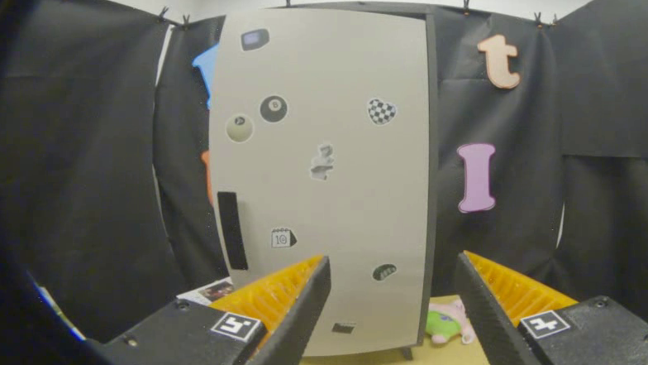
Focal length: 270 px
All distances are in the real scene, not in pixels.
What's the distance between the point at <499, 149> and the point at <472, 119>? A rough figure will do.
7 inches
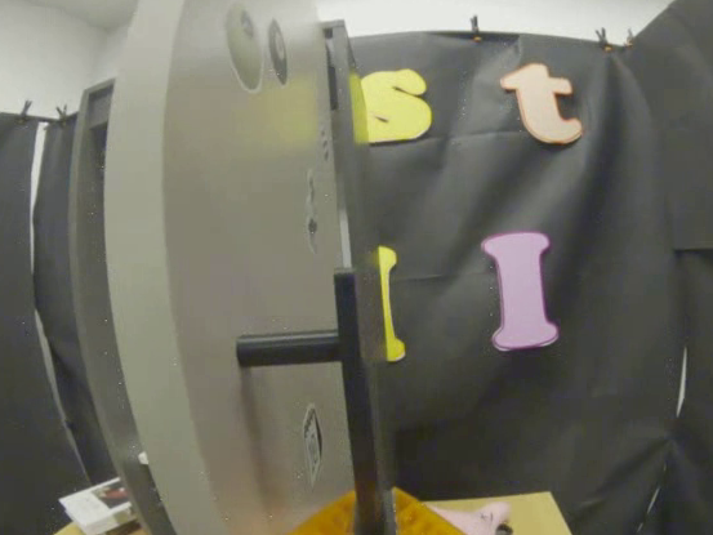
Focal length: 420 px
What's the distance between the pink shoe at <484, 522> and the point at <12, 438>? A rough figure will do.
48 inches
